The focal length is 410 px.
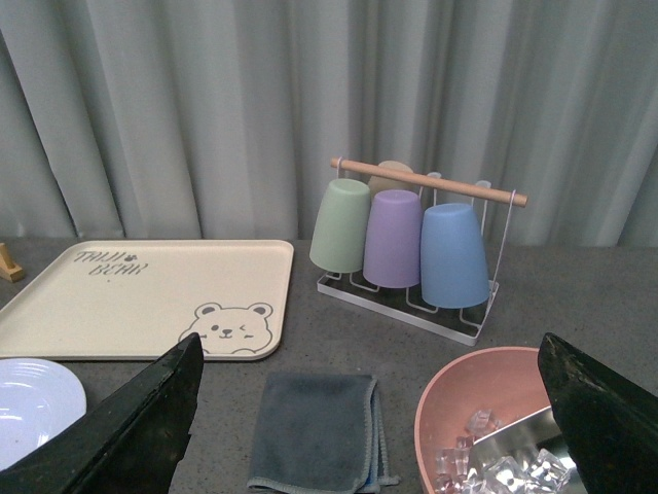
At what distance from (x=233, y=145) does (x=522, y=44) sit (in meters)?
0.46

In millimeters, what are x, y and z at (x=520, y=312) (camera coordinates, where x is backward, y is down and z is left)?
(-556, 82, -261)

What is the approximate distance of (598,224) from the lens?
2.305 ft

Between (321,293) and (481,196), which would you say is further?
(321,293)

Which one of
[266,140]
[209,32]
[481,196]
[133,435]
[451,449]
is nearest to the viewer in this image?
[133,435]

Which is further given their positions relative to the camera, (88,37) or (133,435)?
(88,37)

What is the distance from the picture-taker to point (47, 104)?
596 mm

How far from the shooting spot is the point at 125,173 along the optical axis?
67.6 cm

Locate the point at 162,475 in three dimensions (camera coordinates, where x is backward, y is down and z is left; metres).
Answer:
(-0.081, 0.045, 0.033)

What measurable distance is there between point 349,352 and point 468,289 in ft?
0.52

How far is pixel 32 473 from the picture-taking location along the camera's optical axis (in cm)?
5.9

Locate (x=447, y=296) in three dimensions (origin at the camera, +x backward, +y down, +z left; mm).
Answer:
(-464, 51, -134)

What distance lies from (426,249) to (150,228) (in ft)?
1.60

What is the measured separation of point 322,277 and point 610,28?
528mm

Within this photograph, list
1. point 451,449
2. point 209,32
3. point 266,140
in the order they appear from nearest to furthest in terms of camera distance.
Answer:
point 451,449, point 209,32, point 266,140

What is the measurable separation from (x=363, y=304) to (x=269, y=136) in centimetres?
30.0

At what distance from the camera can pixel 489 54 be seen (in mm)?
583

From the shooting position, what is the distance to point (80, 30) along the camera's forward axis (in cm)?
57.7

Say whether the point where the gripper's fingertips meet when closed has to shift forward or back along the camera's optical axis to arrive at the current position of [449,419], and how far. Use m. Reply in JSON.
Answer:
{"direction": "forward", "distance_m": 0.245}

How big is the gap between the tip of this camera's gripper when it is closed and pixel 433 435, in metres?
0.27

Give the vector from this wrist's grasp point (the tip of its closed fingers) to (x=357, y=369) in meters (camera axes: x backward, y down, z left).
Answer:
(-0.367, 0.112, -0.024)

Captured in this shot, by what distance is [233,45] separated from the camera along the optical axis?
0.56m

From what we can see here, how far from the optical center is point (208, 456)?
37.6 cm

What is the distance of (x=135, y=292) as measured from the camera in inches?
23.61

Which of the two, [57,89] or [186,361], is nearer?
[186,361]

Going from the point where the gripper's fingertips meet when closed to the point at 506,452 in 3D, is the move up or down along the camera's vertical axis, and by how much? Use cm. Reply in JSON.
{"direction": "down", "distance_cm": 13.3}

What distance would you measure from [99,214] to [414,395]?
0.60m
